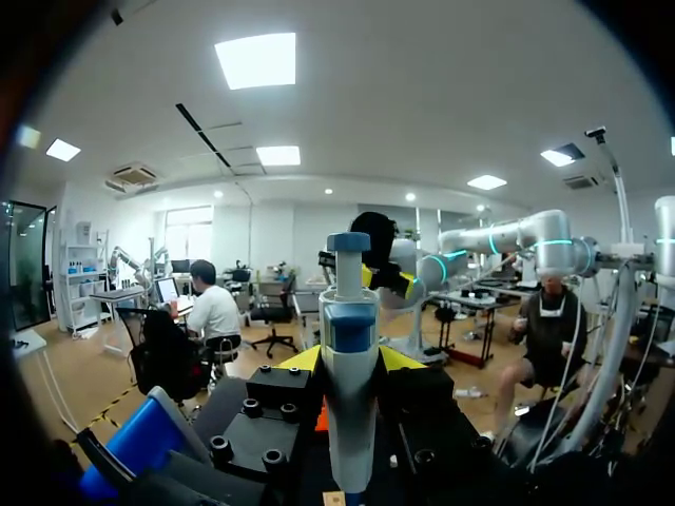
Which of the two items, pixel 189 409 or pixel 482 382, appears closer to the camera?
pixel 189 409

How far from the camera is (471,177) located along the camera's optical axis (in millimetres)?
3421

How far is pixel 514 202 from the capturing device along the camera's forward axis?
15.018ft

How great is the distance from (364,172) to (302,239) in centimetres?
223.8

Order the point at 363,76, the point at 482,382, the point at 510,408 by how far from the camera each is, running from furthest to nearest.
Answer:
the point at 482,382 → the point at 363,76 → the point at 510,408

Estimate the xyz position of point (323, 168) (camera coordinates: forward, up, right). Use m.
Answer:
(3.457, 1.587, -0.409)

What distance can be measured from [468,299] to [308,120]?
102.80 inches

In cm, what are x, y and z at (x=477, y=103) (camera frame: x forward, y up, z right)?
(145.9, 153.2, 123.3)

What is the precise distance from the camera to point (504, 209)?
4844mm

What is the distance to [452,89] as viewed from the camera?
4.407 feet

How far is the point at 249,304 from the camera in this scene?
140.18 inches

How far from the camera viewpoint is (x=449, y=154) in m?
2.704

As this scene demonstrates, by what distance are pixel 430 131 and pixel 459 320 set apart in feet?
10.909

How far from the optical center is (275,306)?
9.795ft

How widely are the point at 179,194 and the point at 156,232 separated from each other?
7.162 feet

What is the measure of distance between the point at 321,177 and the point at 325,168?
247mm

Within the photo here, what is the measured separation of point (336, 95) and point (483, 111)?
146.0 cm

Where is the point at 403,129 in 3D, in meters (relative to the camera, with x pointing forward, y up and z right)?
(2.203, 1.564, 0.641)

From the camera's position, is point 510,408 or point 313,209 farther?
point 313,209

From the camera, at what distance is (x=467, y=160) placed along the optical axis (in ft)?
9.129

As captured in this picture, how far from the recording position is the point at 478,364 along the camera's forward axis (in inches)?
77.51

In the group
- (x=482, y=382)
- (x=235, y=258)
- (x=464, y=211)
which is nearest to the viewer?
(x=482, y=382)

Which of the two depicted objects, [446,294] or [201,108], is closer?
[201,108]
